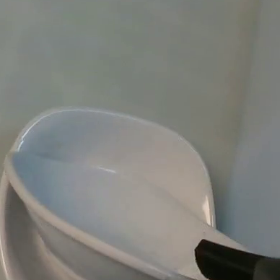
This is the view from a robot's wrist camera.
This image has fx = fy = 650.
Could you estimate how far the dish near (109, 192) is from the camera? Round it. 36 centimeters
How far away from the viewer does the spot at pixel (19, 82) sit? Round it. 38 centimeters
Estimate depth: the spot at pixel (205, 30). Round it. 46 centimeters
Which is closest to the camera between the spot at pixel (185, 199) and the spot at pixel (35, 208)? The spot at pixel (35, 208)
Depth check: which is nearer the camera, the spot at pixel (37, 215) or the spot at pixel (113, 85)? The spot at pixel (37, 215)
What's the distance from my viewpoint to the spot at pixel (222, 101)? Round it. 45 centimeters
